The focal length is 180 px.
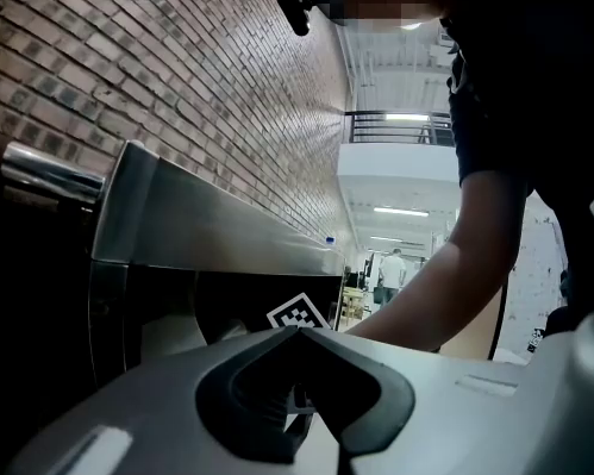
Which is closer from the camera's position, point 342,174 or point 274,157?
point 274,157

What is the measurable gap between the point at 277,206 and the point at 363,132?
274.9cm

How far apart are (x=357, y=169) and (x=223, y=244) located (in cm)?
282.8

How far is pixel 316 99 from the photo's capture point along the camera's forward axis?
161.0cm

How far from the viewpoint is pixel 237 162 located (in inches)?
31.36

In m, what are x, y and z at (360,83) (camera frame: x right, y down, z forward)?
(1.508, -3.705, 3.453)

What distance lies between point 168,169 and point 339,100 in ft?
11.220

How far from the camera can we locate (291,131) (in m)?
1.231

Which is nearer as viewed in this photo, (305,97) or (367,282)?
(305,97)

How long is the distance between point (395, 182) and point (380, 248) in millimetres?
2985

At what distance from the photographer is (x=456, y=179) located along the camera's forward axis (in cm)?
200.9

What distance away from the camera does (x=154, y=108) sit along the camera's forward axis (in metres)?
0.403

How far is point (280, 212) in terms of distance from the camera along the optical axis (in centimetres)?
124.3

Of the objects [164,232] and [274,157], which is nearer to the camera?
[164,232]

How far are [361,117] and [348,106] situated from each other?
1.404 feet

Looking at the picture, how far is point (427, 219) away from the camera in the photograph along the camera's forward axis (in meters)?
3.646

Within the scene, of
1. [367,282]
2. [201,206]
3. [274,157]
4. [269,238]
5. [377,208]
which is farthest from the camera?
[367,282]

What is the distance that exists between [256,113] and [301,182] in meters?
0.739

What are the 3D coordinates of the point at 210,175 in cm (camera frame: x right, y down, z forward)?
(-34.8, -25.0, 66.4)

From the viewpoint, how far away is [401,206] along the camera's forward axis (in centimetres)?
346.9

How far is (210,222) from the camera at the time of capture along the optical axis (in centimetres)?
15.2

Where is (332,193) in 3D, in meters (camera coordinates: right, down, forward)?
(0.532, -0.660, 2.622)

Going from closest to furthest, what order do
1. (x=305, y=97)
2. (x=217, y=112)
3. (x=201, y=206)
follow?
1. (x=201, y=206)
2. (x=217, y=112)
3. (x=305, y=97)
